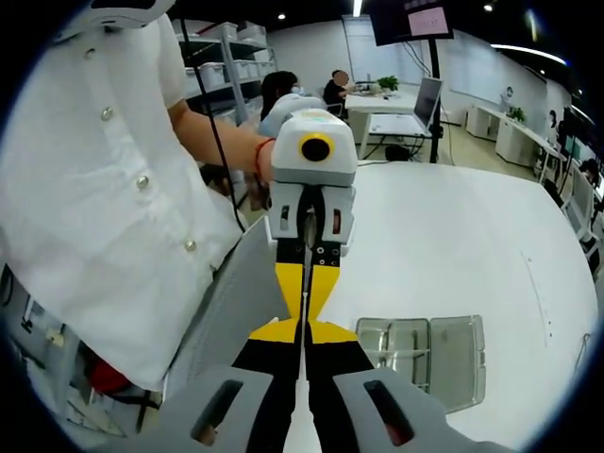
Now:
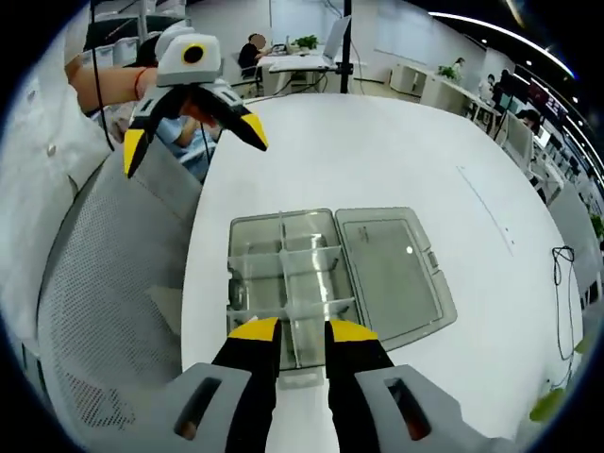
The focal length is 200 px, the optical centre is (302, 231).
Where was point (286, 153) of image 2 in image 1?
[393, 243]
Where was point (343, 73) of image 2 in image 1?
[434, 137]
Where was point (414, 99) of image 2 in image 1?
[490, 145]
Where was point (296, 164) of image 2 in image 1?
[402, 258]
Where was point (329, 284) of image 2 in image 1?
[412, 368]
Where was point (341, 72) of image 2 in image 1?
[432, 137]
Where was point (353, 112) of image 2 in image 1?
[446, 192]
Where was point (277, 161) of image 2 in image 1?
[386, 252]
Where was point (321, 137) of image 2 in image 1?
[421, 226]
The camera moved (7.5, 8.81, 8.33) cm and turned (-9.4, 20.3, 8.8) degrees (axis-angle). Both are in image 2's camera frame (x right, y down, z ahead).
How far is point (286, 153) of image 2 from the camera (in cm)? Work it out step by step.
Same point in image 1: (393, 243)
Lens distortion: too large to triangulate
Depth ≈ 36.8 cm
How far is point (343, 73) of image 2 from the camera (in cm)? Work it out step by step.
Same point in image 1: (434, 137)
Lens distortion: too large to triangulate
Depth ≈ 68.0 cm
